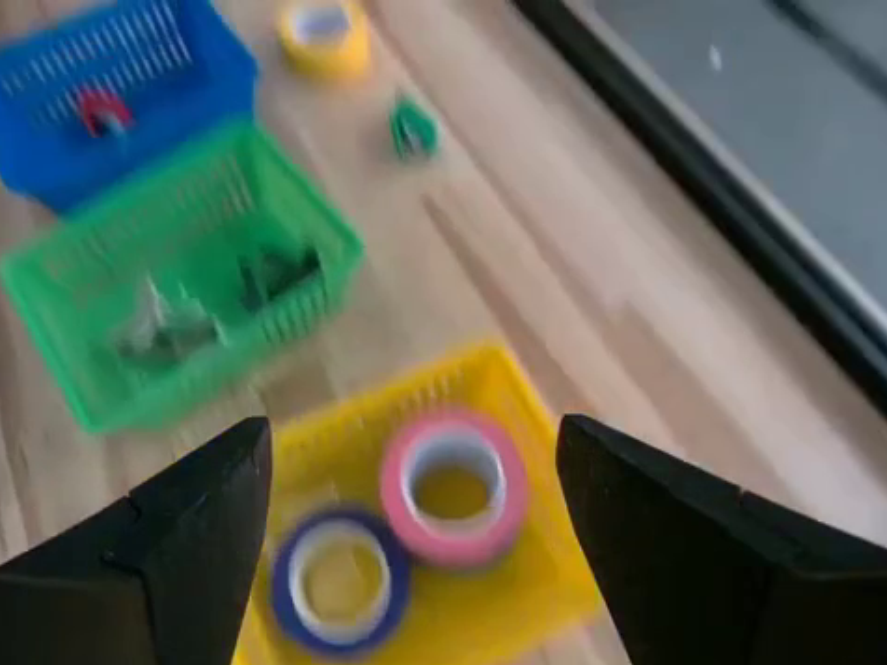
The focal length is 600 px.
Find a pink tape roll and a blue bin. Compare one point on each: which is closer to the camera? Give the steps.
Pink tape roll: at (453, 438), depth: about 25.6 cm
Blue bin: at (151, 53), depth: about 41.0 cm
Compare the depths: 25.6 < 41.0
Closer to the camera: pink tape roll
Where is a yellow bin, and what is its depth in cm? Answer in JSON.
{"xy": [481, 615], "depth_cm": 26.9}
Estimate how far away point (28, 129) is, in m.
0.399
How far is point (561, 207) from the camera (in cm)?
35.9
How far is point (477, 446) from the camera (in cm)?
25.6
